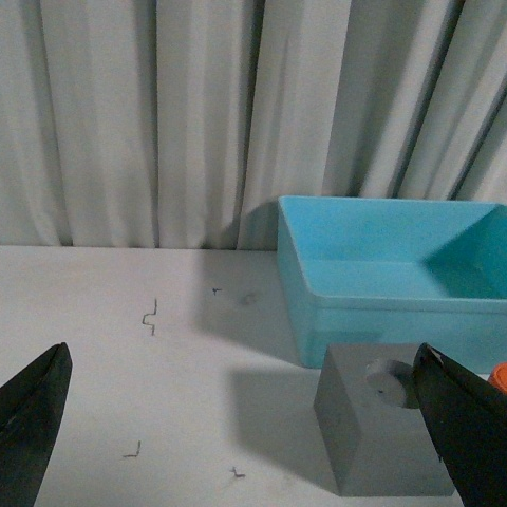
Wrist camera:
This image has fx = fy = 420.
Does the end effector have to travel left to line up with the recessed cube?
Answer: no
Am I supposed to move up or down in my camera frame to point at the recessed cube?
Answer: Down.
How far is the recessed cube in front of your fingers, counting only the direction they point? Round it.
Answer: The recessed cube: 12 cm.
